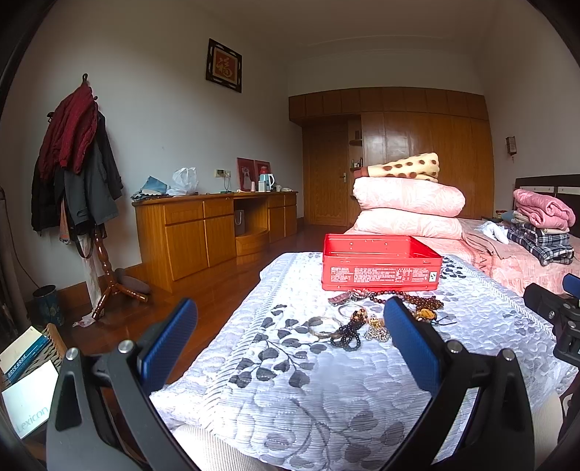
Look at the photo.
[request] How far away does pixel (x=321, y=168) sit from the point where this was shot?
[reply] 14.2 ft
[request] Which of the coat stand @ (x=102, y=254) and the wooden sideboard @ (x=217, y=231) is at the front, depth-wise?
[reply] the coat stand
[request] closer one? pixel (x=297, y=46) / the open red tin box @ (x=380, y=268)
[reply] the open red tin box @ (x=380, y=268)
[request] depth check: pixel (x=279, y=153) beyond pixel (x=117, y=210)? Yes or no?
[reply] yes
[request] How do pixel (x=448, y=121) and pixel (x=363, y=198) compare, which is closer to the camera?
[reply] pixel (x=363, y=198)
